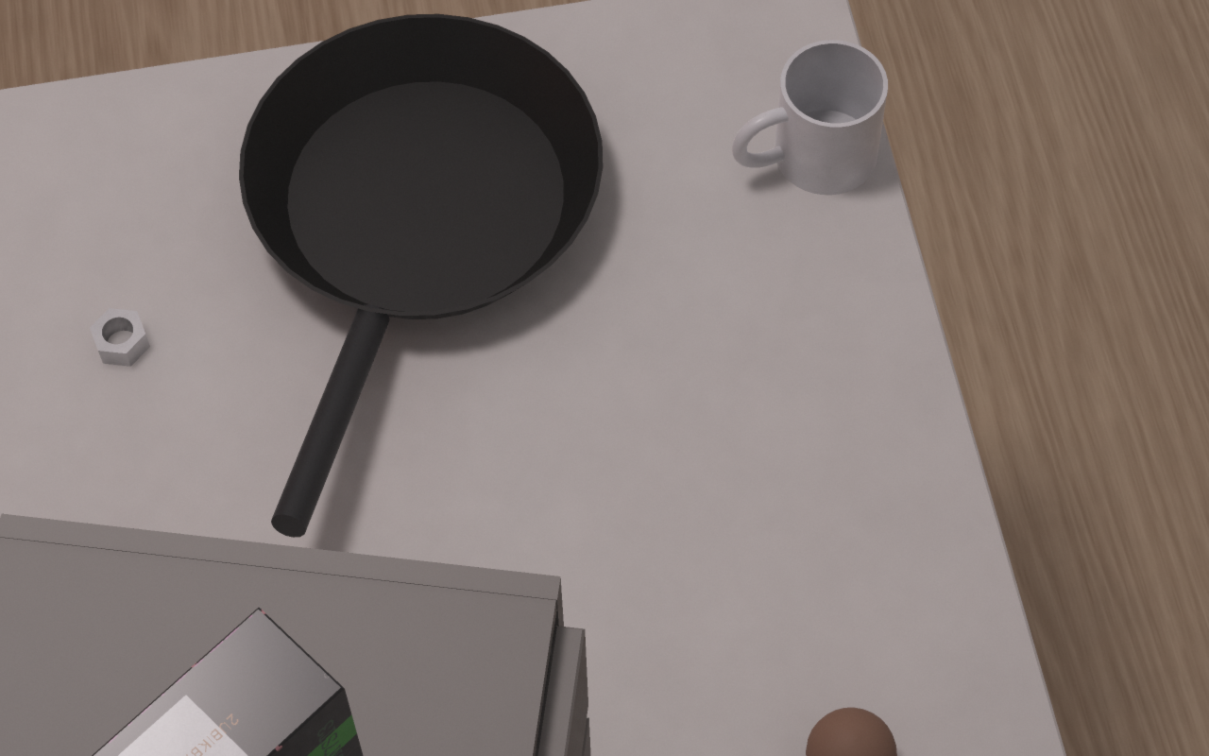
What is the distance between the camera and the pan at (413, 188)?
I'd estimate 1.65 metres.
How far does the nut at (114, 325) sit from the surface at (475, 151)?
I get 0.27 metres.
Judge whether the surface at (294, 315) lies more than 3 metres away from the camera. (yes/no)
no
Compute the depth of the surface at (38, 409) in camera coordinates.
Depth: 1.57 metres.
